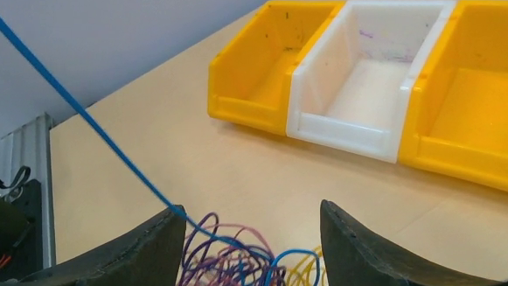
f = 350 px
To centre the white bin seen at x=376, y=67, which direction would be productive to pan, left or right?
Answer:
Right.
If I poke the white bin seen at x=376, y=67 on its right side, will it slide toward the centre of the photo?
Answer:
Yes.
